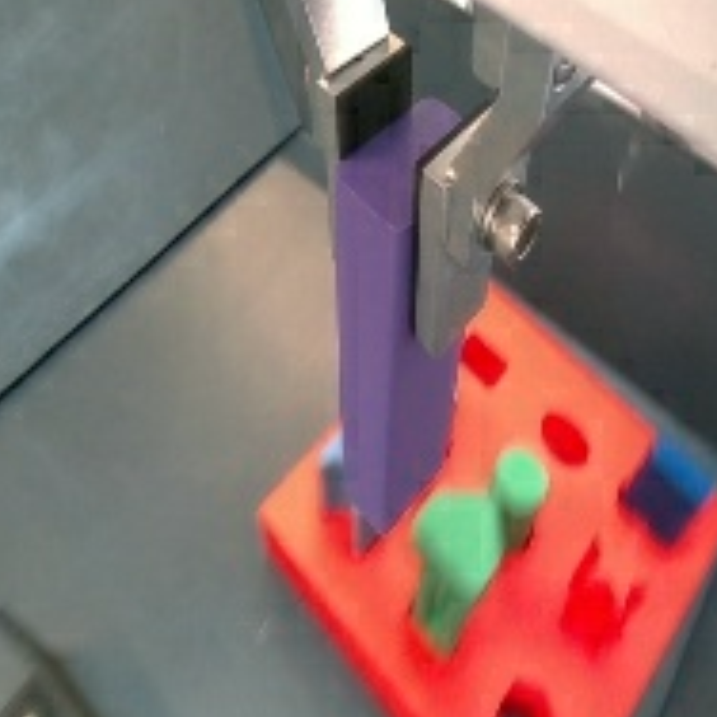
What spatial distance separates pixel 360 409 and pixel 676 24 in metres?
0.13

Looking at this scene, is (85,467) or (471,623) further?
(85,467)

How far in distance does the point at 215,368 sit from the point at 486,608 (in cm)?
27.0

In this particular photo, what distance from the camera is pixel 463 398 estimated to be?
434 millimetres

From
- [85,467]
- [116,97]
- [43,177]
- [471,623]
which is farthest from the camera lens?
[116,97]

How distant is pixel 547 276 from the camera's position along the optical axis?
1.693 ft

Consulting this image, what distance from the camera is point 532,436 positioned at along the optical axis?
1.377 feet

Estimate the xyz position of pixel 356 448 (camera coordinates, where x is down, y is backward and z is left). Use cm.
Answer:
(2.2, -19.8, 0.0)

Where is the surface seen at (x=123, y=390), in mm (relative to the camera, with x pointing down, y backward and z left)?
(21, -499, 194)

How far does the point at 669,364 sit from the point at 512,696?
243mm

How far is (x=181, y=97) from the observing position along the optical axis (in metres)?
0.58

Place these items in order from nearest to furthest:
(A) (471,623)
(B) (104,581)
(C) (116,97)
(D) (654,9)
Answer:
(D) (654,9), (A) (471,623), (B) (104,581), (C) (116,97)

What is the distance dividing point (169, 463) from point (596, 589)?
12.49 inches

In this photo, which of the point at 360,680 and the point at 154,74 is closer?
the point at 360,680

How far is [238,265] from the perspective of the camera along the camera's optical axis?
560 mm

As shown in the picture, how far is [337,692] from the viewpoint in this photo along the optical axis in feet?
1.28

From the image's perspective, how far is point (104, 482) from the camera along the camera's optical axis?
1.511 ft

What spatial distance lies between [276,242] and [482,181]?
47.5 cm

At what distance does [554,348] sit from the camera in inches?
17.89

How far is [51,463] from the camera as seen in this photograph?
1.536 feet

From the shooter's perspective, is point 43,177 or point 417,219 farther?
point 43,177

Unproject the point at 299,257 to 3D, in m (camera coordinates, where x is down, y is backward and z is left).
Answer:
(-0.071, -0.564, 0.055)

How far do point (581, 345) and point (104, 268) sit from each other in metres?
0.42
